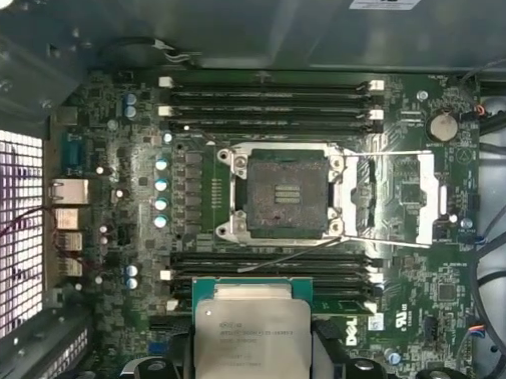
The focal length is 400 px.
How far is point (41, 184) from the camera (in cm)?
25.7
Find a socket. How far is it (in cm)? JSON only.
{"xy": [285, 192], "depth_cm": 29.2}
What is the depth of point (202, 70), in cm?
29.3
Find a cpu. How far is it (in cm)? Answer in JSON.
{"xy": [251, 344], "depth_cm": 14.7}
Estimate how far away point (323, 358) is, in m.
0.131
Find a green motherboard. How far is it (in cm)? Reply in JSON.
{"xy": [110, 139], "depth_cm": 29.4}
